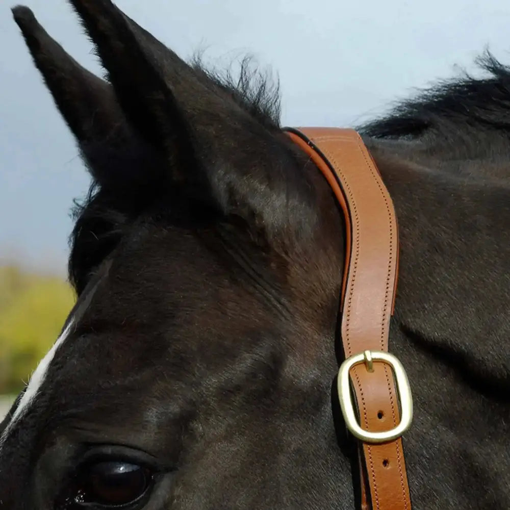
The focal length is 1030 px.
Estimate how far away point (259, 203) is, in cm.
66.8
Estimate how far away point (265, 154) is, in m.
0.67
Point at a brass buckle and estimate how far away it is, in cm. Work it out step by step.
Location: (400, 390)
Endpoints: (364, 351), (385, 441)
Apparent size = sqrt((385 - 364)**2 + (441 - 351)**2) = 92 px
Physical size ~ 5.7 cm
Depth = focal length * physical size / apparent size = 1030 * 5.7 / 92 = 63.8 cm
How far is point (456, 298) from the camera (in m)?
0.67
